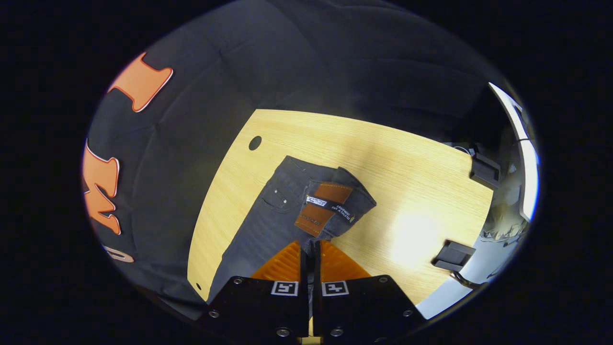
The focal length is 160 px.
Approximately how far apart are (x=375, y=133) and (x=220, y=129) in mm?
489

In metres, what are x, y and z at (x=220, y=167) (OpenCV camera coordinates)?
(-0.334, -0.037, 0.520)

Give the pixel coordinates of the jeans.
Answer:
(258, 224)

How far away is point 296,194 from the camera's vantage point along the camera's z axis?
320 millimetres

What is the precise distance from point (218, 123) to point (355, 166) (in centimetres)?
46.5

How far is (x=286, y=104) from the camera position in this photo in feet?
2.188

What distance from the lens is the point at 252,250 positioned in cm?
31.8

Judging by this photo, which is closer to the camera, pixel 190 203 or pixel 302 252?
pixel 302 252

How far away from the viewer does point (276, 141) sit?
0.421m

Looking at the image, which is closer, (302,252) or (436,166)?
(302,252)

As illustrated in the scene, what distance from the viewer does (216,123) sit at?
42.6 centimetres

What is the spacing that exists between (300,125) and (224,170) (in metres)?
0.329

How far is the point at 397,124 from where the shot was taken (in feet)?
2.658

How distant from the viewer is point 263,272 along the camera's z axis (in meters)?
0.078

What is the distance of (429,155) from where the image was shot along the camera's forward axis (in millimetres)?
222

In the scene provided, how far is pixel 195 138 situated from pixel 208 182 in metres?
0.209

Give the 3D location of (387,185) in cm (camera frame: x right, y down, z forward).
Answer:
(14.3, 1.8, 24.8)
